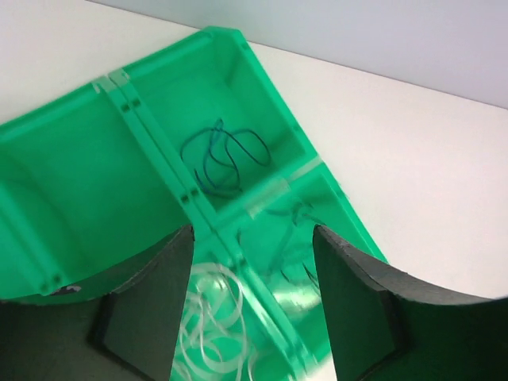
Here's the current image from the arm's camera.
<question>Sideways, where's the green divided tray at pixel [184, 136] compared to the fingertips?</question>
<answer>left by 7.6 cm</answer>
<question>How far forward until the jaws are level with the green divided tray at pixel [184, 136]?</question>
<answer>around 18.0 cm</answer>
